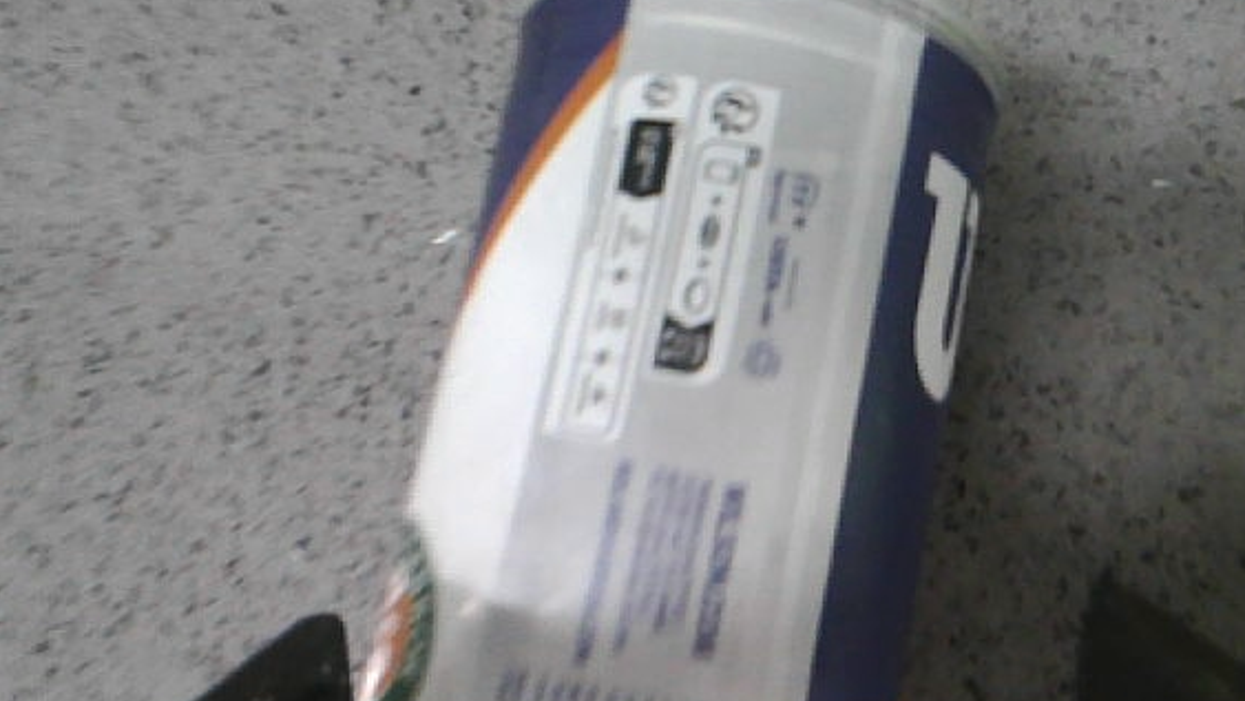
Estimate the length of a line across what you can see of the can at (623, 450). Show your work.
Real size ≈ 6.9 cm
Endpoints: (429, 418), (926, 500)
Size in pixels = √((926 − 429)² + (500 − 418)²) = 504 px
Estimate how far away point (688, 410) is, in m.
0.13
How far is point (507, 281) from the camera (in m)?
0.14
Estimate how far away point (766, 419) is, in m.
0.13
